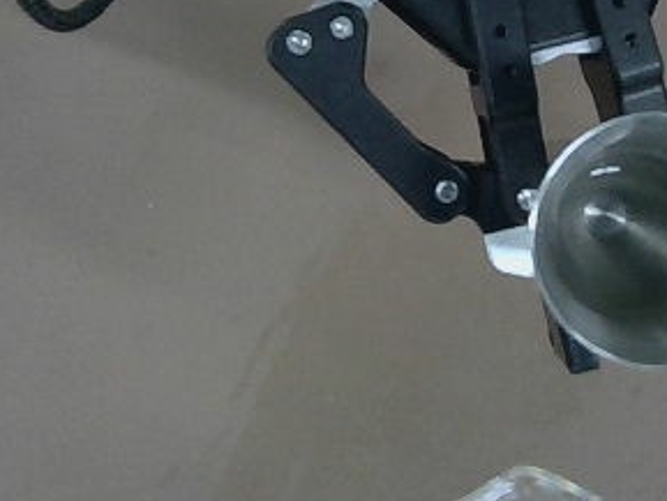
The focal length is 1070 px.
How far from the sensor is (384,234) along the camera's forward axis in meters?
0.401

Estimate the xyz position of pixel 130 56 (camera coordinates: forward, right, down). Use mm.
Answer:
(412, -78, -75)

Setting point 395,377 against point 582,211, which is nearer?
point 582,211

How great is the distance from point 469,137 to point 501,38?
0.180 metres

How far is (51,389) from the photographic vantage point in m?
0.395

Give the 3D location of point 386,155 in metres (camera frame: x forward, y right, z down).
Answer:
(0.235, 0.012, -0.021)

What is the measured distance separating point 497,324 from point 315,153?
0.307 ft

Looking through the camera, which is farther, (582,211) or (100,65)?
(100,65)

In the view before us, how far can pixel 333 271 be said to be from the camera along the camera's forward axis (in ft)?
1.310

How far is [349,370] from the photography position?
394mm

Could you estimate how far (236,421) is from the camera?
1.288 feet

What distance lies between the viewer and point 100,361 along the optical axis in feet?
1.299

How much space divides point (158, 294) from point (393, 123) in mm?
187

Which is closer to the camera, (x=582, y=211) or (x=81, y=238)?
(x=582, y=211)

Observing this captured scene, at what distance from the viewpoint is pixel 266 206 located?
1.323ft

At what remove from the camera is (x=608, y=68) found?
23.2 centimetres

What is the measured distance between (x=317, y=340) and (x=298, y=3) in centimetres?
13.1

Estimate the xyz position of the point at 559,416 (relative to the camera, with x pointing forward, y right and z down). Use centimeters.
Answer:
(39.1, 8.2, 6.0)

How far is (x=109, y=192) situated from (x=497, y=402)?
0.162 m

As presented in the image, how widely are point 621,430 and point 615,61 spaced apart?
0.655ft

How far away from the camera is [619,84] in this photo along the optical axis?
0.229 m
